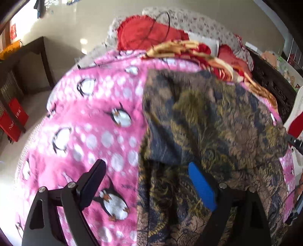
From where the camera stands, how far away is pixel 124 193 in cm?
13.6

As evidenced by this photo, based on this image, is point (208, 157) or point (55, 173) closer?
point (55, 173)

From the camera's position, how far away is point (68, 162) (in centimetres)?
13.4

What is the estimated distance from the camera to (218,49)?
0.585m

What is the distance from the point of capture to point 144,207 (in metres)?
0.120

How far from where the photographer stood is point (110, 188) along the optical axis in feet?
0.443

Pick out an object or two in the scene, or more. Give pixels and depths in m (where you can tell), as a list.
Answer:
- red box (8, 128)
- pink penguin-print blanket (90, 132): 0.163 m
- dark wooden table (38, 46)
- small dark garment (208, 123): 0.191 m
- dark carved headboard (268, 83)

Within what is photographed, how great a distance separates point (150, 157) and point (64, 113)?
201mm

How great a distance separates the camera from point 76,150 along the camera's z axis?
14.6 cm

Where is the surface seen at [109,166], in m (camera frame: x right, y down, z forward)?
(-0.051, 0.051, 0.150)

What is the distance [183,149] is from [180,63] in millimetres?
249

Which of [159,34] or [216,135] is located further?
[159,34]

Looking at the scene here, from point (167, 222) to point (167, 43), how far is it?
1.464 feet

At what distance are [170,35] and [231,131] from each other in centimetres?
62.8

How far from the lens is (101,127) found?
172 mm

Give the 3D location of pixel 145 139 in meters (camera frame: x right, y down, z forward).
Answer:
(-0.001, 0.014, 0.166)

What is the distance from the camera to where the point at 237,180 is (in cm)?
15.0

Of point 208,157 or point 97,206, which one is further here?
point 208,157
